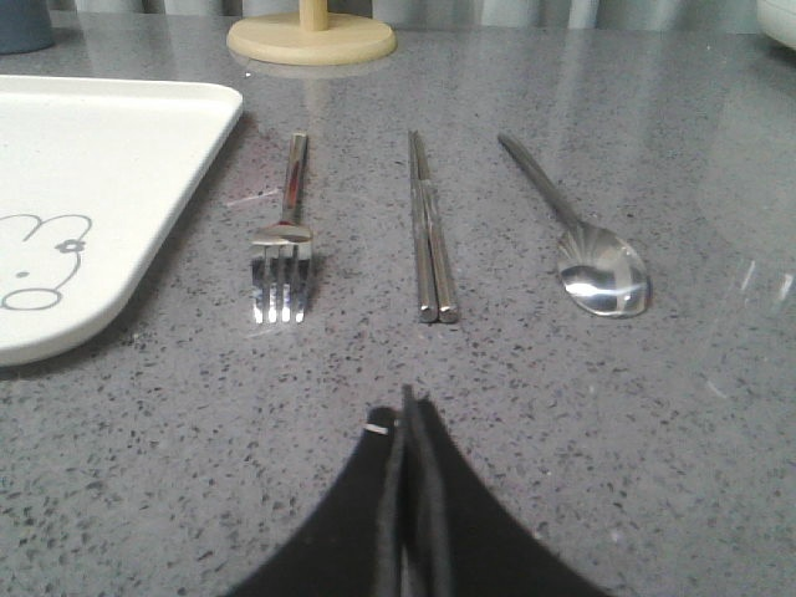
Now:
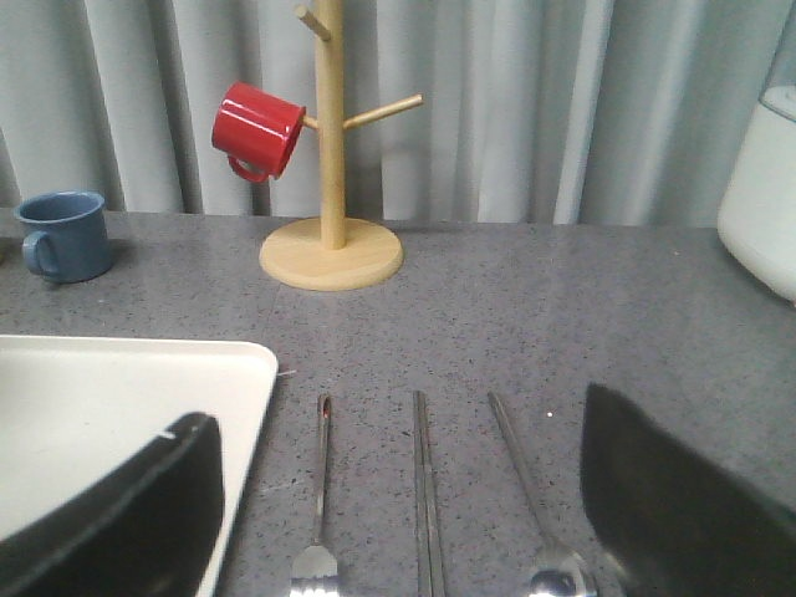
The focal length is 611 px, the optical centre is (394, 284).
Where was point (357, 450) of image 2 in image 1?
[340, 173]
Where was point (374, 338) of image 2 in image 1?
[362, 98]
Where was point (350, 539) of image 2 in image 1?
[329, 236]
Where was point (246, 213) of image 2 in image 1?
[215, 13]
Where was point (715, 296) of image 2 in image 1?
[757, 76]
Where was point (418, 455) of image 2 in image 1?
[415, 174]
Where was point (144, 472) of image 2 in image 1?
on the gripper
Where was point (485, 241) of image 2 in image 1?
[491, 38]
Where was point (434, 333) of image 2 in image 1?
[433, 95]
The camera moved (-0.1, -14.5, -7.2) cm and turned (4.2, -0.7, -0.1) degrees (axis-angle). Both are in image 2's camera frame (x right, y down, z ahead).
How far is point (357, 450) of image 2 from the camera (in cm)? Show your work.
Match in image 1: (340, 173)
Lens distortion: small
Corrected for the turn = (340, 173) rotated by (-4.2, 0.7, 0.1) degrees = (348, 219)
Disparity in y = 219 - 450 = -231 px
Pixels from centre = 219 - 284 = -65 px
Depth = (focal length × move down - pixels from centre × move ahead) / disparity = (611 × (-14.5) - (-65) × (-7.2)) / (-231) = (-8859.5 - 468) / (-231) = -9327.5 / (-231) = 40.4 cm
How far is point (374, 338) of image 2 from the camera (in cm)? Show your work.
Match in image 1: (362, 98)
Lens distortion: small
Corrected for the turn = (362, 98) rotated by (-4.2, 0.7, 0.1) degrees = (370, 146)
Disparity in y = 146 - 338 = -192 px
Pixels from centre = 146 - 284 = -138 px
Depth = (focal length × move down - pixels from centre × move ahead) / disparity = (611 × (-14.5) - (-138) × (-7.2)) / (-192) = (-8859.5 - 993.6) / (-192) = -9853.1 / (-192) = 51.3 cm
